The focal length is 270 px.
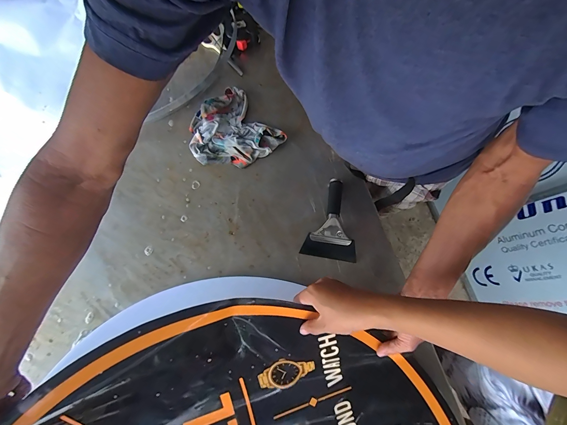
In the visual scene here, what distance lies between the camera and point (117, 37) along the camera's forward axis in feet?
0.692

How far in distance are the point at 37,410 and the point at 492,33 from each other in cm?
60.5

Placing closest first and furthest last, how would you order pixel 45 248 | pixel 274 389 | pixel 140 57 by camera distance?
pixel 140 57 < pixel 45 248 < pixel 274 389

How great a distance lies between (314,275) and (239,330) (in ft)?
0.688

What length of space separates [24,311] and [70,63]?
716 mm

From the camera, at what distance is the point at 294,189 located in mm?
627

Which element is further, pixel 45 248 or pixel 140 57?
pixel 45 248

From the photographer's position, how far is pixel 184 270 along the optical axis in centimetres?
58.7

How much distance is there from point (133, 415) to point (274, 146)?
0.567 metres

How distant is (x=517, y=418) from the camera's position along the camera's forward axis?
1.616ft

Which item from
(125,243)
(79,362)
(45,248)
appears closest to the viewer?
(45,248)

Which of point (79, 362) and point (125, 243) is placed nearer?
point (79, 362)

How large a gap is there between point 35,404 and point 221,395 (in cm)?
24.9

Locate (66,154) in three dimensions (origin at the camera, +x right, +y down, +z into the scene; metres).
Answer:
(-0.216, -0.058, 0.269)

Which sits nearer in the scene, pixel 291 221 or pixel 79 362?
pixel 79 362

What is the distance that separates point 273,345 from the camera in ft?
1.484

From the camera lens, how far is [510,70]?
0.209 meters

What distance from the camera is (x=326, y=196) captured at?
24.83 inches

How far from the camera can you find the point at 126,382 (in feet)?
1.270

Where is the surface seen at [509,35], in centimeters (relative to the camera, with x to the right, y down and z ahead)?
(15.6, -12.2, 18.6)

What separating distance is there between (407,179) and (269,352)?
38.8 centimetres

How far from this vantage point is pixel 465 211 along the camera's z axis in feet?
1.327

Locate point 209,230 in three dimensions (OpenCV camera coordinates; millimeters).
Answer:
(-166, 40, 609)
